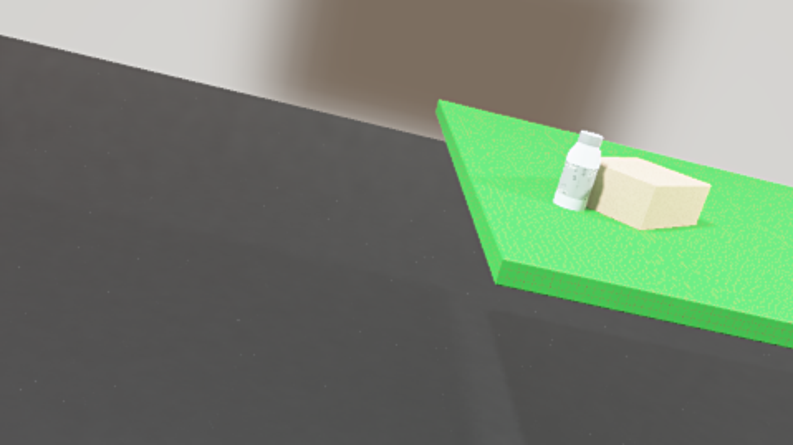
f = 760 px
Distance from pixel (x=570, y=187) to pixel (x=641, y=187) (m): 0.09
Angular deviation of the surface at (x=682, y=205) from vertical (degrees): 0
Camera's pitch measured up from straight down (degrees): 73
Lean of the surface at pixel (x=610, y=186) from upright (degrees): 0
